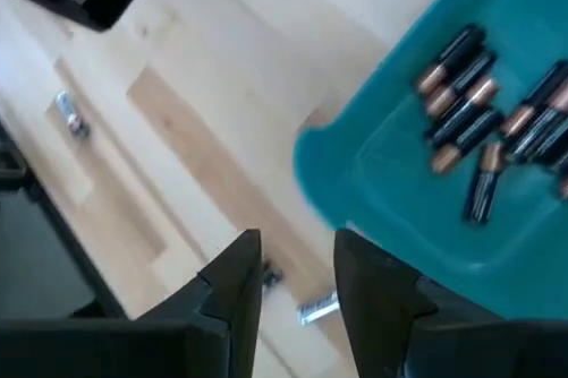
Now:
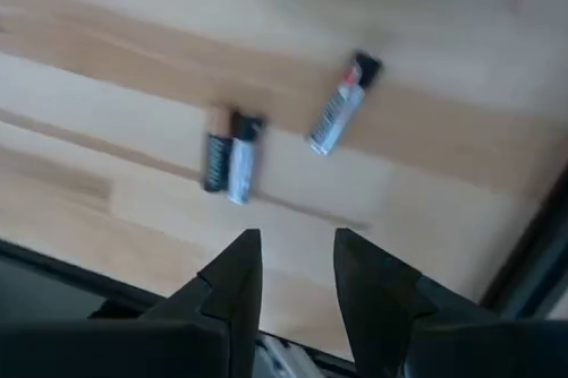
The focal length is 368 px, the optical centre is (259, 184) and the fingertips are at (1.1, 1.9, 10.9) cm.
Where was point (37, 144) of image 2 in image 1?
[139, 193]
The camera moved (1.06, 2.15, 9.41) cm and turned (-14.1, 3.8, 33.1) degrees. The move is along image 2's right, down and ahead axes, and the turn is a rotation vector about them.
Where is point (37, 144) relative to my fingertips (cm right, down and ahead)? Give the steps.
Same point in image 1: (139, 193)
Lens distortion: small
With the camera's turn undone = (139, 193) rotated by (14.1, -3.8, -33.1) degrees = (112, 179)
Shift in x = 112 - 37 = 75 px
Pixels from centre = 112 - 259 = -147 px
Depth = (focal length × move right - pixels from centre × move ahead) / shift = (368 × 1.06 - (-147) × 9.41) / 75 = (390.08 - (-1383.27)) / 75 = 1773.35 / 75 = 23.6 cm
Right of the camera = (x - centre x) × depth / focal length = (37 - 259) × 23.6 / 368 = -14.2 cm
Down from the camera = (y - centre y) × depth / focal length = (144 - 184) × 23.6 / 368 = -2.6 cm
From the fingertips = (right, down, depth) - fingertips = (-14.2, -2.6, 23.6) - (1.1, 1.9, 10.9) = (-15.3, -4.5, 12.7) cm
Would the fingertips close on that exact spot? no
